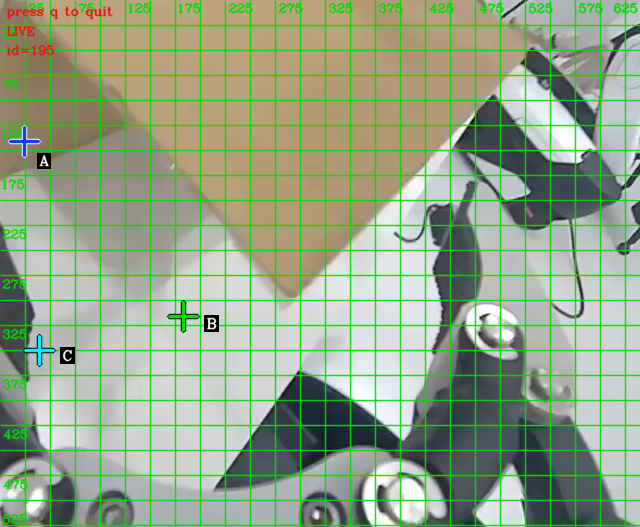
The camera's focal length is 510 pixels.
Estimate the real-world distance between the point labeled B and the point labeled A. about 0.145 meters
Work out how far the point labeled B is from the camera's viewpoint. about 0.318 meters
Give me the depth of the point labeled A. about 0.230 meters
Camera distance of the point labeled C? about 0.252 meters
